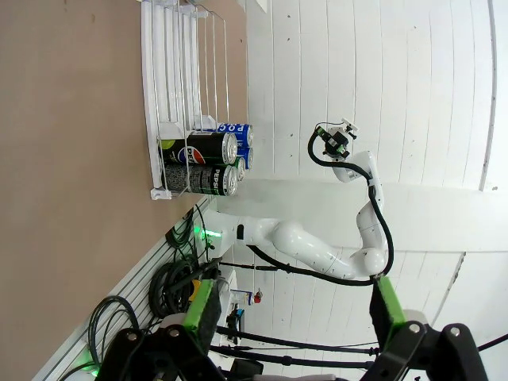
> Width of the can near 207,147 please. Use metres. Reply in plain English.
From the image, the width of the can near 207,147 is estimated at 0.055 metres.
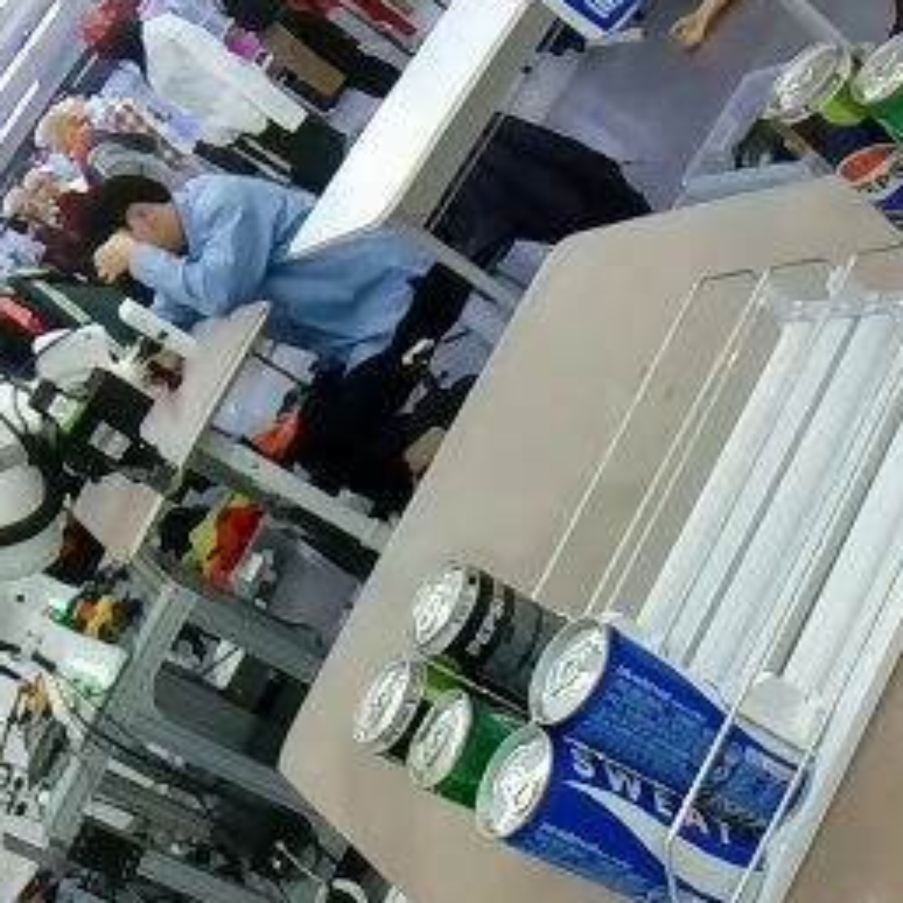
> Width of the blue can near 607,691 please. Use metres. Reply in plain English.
From the image, the width of the blue can near 607,691 is estimated at 0.046 metres.
